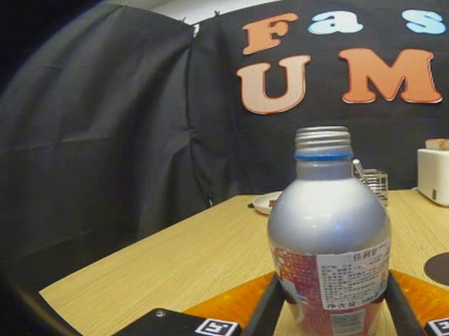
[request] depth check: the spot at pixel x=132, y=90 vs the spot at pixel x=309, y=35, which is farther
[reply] The spot at pixel x=132, y=90.
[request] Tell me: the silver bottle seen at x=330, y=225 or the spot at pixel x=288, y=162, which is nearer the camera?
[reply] The silver bottle seen at x=330, y=225.
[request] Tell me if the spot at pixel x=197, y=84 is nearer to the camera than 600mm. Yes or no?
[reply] No.
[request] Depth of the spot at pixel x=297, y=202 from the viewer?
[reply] ~108mm.
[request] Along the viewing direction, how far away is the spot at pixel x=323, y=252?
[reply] ~93mm.
